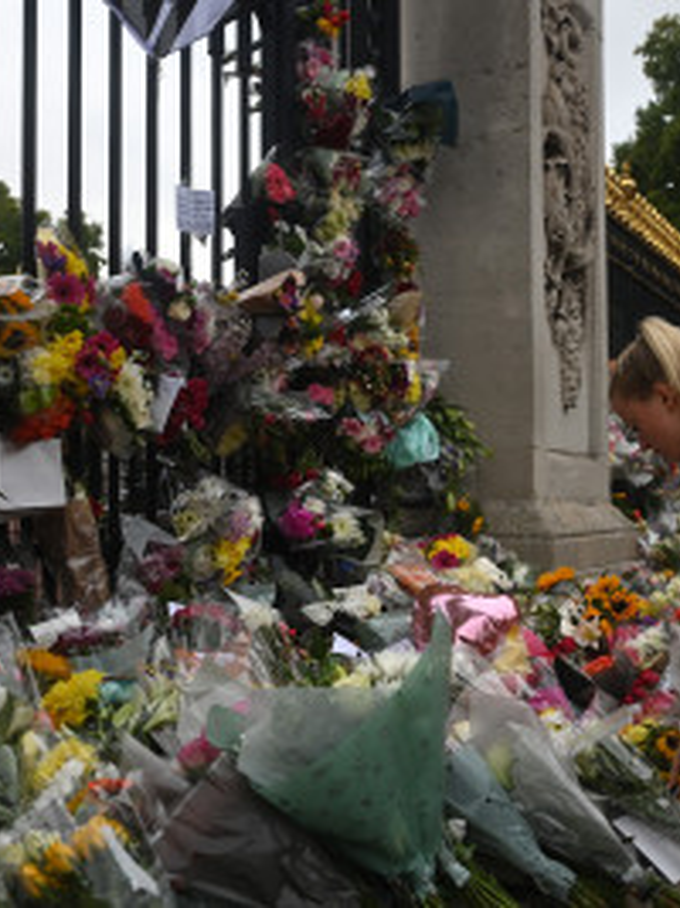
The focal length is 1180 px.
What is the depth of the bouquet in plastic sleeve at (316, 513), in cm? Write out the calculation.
Edge pixels: (275, 526), (371, 526)
Real size ≈ 34.8 cm
Size in pixels = 371 - 275 = 96 px
Distance from the camera = focal length · real size / size in pixels = 1180 · 34.8 / 96 = 427.8 cm
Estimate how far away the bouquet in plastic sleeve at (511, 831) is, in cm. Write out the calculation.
Edge pixels: (449, 746), (568, 898)
Real size ≈ 40.3 cm
Size in pixels = √((568 - 449)² + (898 - 746)²) = 193 px
Distance from the camera = focal length · real size / size in pixels = 1180 · 40.3 / 193 = 246.4 cm
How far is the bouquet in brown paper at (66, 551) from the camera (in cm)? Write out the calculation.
Edge pixels: (69, 496), (97, 608)
Real size ≈ 31.6 cm
Size in pixels = √((97 - 69)² + (608 - 496)²) = 115 px
Distance from the camera = focal length · real size / size in pixels = 1180 · 31.6 / 115 = 324.2 cm
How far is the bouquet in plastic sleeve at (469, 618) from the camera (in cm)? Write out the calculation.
Edge pixels: (422, 612), (520, 618)
Real size ≈ 30.2 cm
Size in pixels = √((520 - 422)² + (618 - 612)²) = 98 px
Distance from the camera = focal length · real size / size in pixels = 1180 · 30.2 / 98 = 363.6 cm
